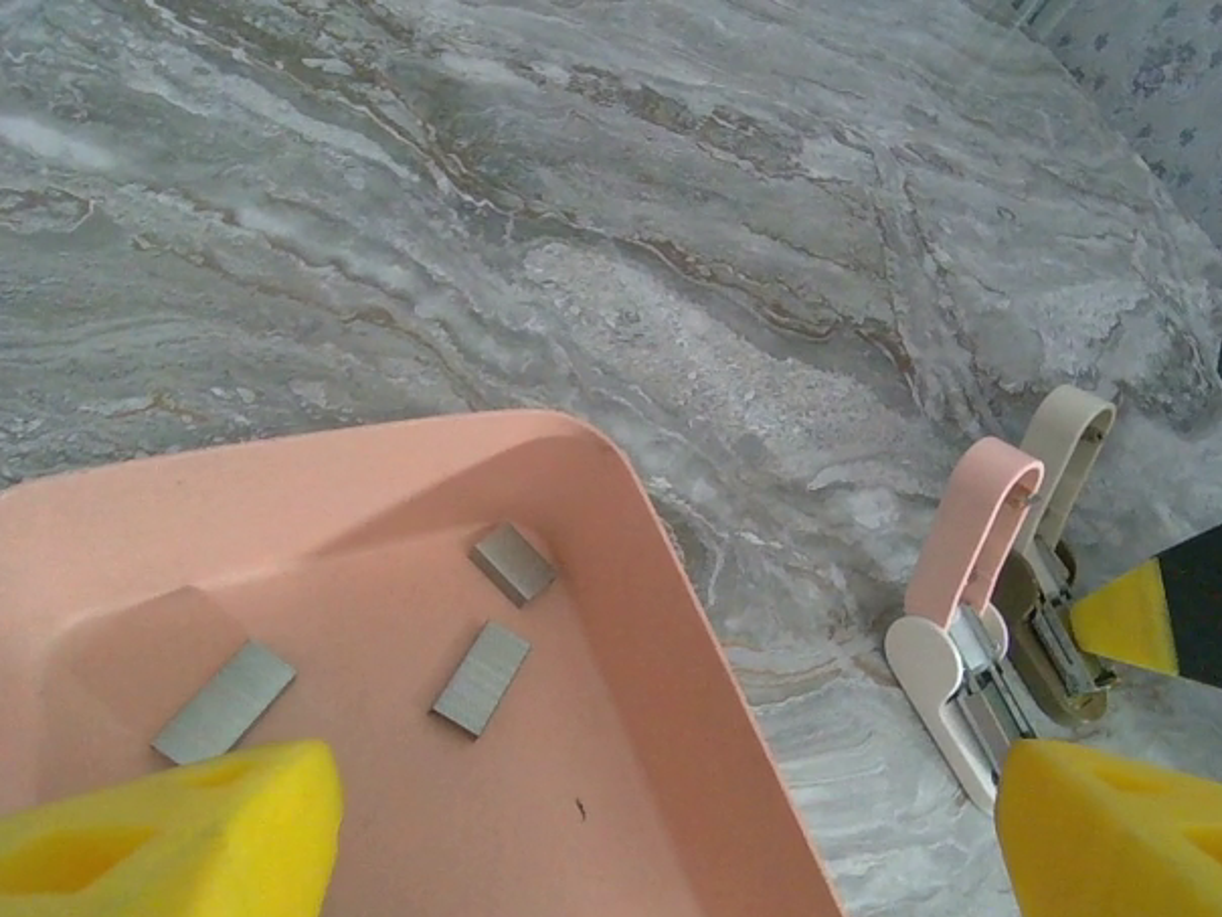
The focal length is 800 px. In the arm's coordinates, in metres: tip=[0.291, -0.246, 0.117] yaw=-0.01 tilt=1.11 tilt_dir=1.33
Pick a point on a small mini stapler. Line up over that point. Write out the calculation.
Small mini stapler: pixel (945, 648)
Spot straight below the gripper: (477, 900)
Gap right in the picture ~ 0.121 m
Gap up in the picture ~ 0.069 m
Picture right, in the arm's axes = (cos(yaw), sin(yaw)) = (cos(-0.01), sin(-0.01)) = (1.000, -0.010)
Picture up, in the arm's axes = (-sin(yaw), cos(yaw)) = (0.010, 1.000)
Move = gap right * picture right + gap up * picture up = 0.121 * (1.000, -0.010) + 0.069 * (0.010, 1.000) = (0.122, 0.068) m
Goal = tip + move = (0.291, -0.246) + (0.122, 0.068) = (0.413, -0.178) m
Length of the move = sqrt(0.122**2 + 0.068**2) = 0.140 m
Lined up before moving (within 0.02 m)? 0.140 >= 0.02, so no
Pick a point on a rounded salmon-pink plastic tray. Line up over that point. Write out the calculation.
Rounded salmon-pink plastic tray: pixel (614, 828)
Spot straight below the gripper: (477, 900)
Gap right in the picture ~ 0.030 m
Gap up in the picture ~ 0.017 m
Picture right, in the arm's axes = (cos(yaw), sin(yaw)) = (cos(-0.01), sin(-0.01)) = (1.000, -0.010)
Picture up, in the arm's axes = (-sin(yaw), cos(yaw)) = (0.010, 1.000)
Move = gap right * picture right + gap up * picture up = 0.030 * (1.000, -0.010) + 0.017 * (0.010, 1.000) = (0.030, 0.017) m
Goal = tip + move = (0.291, -0.246) + (0.030, 0.017) = (0.321, -0.229) m
Length of the move = sqrt(0.030**2 + 0.017**2) = 0.034 m
Lined up before moving (within 0.02 m)? 0.034 >= 0.02, so no
